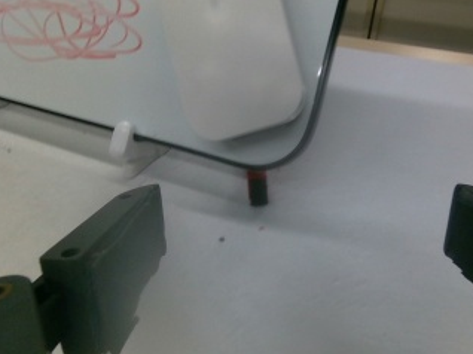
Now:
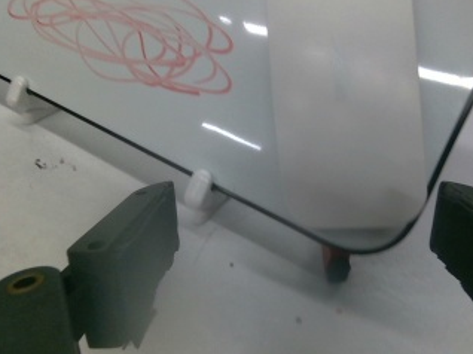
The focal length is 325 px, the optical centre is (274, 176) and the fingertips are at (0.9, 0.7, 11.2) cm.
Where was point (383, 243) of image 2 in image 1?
[289, 151]
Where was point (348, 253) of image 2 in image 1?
[264, 177]
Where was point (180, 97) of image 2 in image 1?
[99, 63]
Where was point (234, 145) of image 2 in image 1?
[150, 94]
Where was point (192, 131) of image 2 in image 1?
[113, 91]
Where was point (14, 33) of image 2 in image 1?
out of view
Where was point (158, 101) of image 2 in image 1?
[80, 71]
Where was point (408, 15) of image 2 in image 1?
out of view
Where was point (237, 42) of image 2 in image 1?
[142, 3]
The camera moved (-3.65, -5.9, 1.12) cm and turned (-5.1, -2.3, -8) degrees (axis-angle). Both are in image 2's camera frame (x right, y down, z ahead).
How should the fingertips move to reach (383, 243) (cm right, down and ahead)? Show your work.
Match in image 1: (289, 151)
Lens distortion: small
With the camera's turn undone = (289, 151) rotated by (5.1, 2.3, 8) degrees = (308, 125)
Disparity in y = 125 − 243 = -118 px
Pixels from centre = 125 − 176 = -51 px
Depth = (focal length × move down − pixels from centre × move ahead) / disparity = (325 × (-5.9) − (-51) × 1.12) / (-118) = (-1917.5 − (-57.12)) / (-118) = -1860.38 / (-118) = 15.8 cm
Right of the camera = (x − centre x) × depth / focal length = (383 − 274) × 15.8 / 325 = 5.3 cm
Down from the camera = (y − centre y) × depth / focal length = (243 − 176) × 15.8 / 325 = 3.3 cm
Offset = (right, down, depth) − fingertips = (5.3, 3.3, 15.8) − (0.9, 0.7, 11.2) = (4.4, 2.6, 4.6) cm
Between the fingers? no
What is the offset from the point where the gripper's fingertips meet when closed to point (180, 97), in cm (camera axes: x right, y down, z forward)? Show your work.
Match in image 1: (99, 63)
Lens distortion: small
With the camera's turn undone = (99, 63) rotated by (5.1, 2.3, 8) degrees = (129, 9)
Disparity in y = 9 − 97 = -88 px
Pixels from centre = 9 − 176 = -167 px
Depth = (focal length × move down − pixels from centre × move ahead) / disparity = (325 × (-5.9) − (-167) × 1.12) / (-88) = (-1917.5 − (-187.04)) / (-88) = -1730.46 / (-88) = 19.7 cm
Right of the camera = (x − centre x) × depth / focal length = (180 − 274) × 19.7 / 325 = -5.7 cm
Down from the camera = (y − centre y) × depth / focal length = (97 − 176) × 19.7 / 325 = -4.8 cm
Offset = (right, down, depth) − fingertips = (-5.7, -4.8, 19.7) − (0.9, 0.7, 11.2) = (-6.6, -5.5, 8.5) cm
Between the fingers? no
